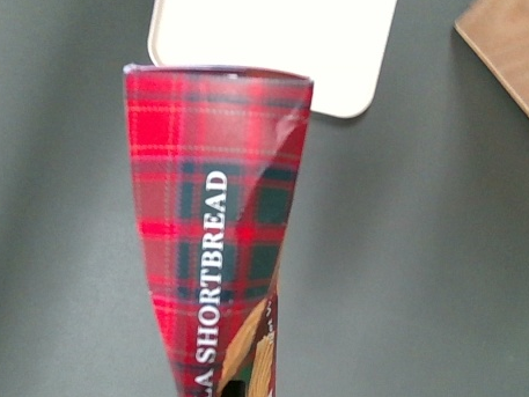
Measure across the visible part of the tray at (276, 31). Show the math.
Actual size ~ 27.0 cm
Opposite edges: (154, 7), (384, 48)
Apparent size = sqrt((384 - 154)**2 + (48 - 7)**2) = 234 px
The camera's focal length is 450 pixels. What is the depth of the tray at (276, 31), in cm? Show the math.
Depth = focal length * actual size / apparent size = 450 * 27.0 / 234 = 51.9 cm
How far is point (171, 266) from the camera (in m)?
0.104
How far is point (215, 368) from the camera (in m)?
0.110
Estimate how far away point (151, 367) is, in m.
0.570
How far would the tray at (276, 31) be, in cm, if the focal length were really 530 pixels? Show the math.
Depth = focal length * actual size / apparent size = 530 * 27.0 / 234 = 61.2 cm
